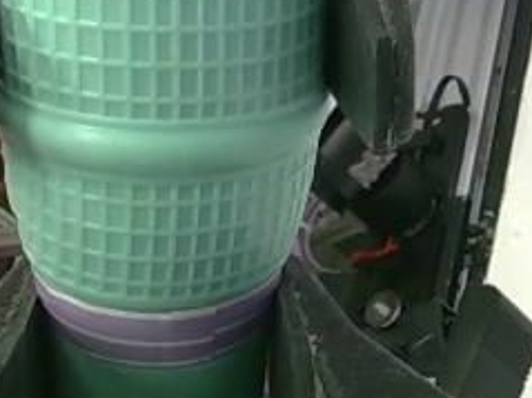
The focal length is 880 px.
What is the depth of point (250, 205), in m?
0.108
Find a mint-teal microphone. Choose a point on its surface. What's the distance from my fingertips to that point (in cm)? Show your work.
Where the fingertips would meet: pixel (168, 267), depth ≈ 14.9 cm
Mint-teal microphone: pixel (161, 96), depth ≈ 9.8 cm
Forward = object depth − fingertip depth = 9.8 − 14.9 = -5.1 cm
Right of the fingertips ≈ 0.1 cm
Down from the fingertips ≈ -2.6 cm
Straight-line distance = √(forward² + right² + down²) = √((-5.1)² + 0.1² + (-2.6)²) = 5.7 cm
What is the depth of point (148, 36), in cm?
9.6
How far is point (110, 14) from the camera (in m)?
0.096
